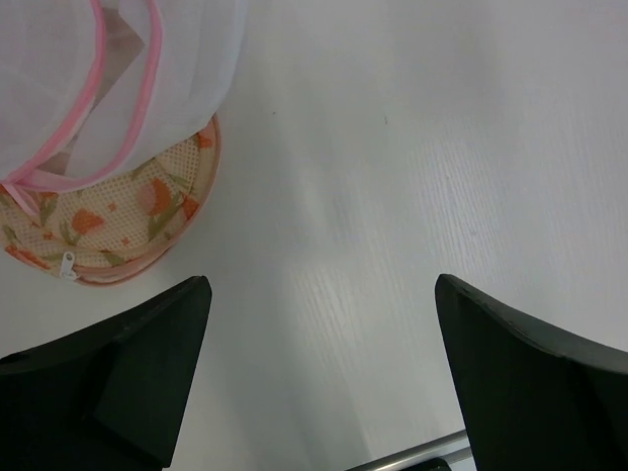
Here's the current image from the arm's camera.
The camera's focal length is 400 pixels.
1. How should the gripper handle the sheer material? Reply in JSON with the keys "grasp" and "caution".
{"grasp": "pinch a raised fold or edge gently", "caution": "avoid snagging or tearing the thin material"}
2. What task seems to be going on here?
The gripper seems to be open above a pale surface, perhaps about to handle the soft fabric items at the upper left.
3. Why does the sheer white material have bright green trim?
Its trim is pink, not green.
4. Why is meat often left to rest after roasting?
Resting helps the meat hold on to more of its juices when it is cut.
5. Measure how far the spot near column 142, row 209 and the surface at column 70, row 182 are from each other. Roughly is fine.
48 millimeters
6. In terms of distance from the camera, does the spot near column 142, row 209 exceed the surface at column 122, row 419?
yes
